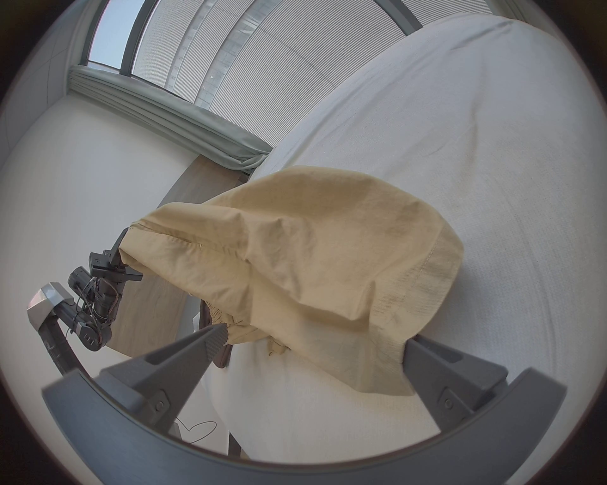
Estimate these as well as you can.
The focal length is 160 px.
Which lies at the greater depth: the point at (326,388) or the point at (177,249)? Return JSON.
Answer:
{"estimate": "point at (177,249)"}
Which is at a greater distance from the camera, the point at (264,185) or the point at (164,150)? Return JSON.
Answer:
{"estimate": "point at (164,150)"}
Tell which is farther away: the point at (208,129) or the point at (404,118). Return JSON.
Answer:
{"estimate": "point at (208,129)"}
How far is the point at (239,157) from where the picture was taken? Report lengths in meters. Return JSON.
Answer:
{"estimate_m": 1.139}
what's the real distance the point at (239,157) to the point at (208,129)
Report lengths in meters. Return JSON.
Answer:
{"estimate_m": 0.319}
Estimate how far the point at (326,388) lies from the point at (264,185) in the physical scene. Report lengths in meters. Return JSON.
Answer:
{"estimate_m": 0.231}
